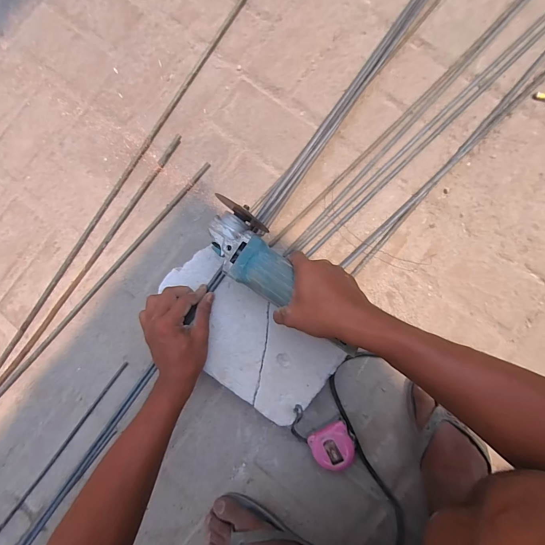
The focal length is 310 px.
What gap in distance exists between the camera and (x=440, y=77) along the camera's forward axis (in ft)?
1.785

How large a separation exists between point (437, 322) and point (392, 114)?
1.184 ft

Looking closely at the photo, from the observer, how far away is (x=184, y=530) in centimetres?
51.2

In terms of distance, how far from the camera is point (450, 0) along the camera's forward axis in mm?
562

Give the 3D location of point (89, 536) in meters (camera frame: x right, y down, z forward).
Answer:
(-0.171, 0.247, 0.277)

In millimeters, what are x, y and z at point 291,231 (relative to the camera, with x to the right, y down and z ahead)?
(31, -70, 531)

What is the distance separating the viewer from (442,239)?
511mm

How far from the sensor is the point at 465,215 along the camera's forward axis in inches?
20.30

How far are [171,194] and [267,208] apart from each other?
175 millimetres

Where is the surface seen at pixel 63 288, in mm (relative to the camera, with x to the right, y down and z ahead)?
(-384, 29, 552)

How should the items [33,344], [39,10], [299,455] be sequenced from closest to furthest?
[299,455] < [33,344] < [39,10]

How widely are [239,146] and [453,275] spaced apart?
42.6 centimetres

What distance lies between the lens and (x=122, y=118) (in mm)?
569

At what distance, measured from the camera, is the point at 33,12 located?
2.024 feet

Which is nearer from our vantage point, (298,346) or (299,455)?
(298,346)

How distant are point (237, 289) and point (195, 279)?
66 mm

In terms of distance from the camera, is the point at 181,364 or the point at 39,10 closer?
the point at 181,364

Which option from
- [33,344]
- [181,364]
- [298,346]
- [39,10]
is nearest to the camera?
[181,364]

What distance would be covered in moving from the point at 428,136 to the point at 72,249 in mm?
662

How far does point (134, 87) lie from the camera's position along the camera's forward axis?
575mm

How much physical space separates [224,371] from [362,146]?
43.9cm

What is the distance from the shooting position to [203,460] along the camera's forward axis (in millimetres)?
515
